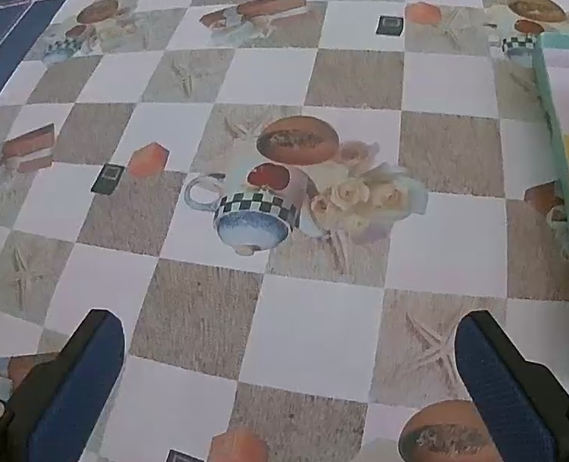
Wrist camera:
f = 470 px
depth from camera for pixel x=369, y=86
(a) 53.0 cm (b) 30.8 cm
b
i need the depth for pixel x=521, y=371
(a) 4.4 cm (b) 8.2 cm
b
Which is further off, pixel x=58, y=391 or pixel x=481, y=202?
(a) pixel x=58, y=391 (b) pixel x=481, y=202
b
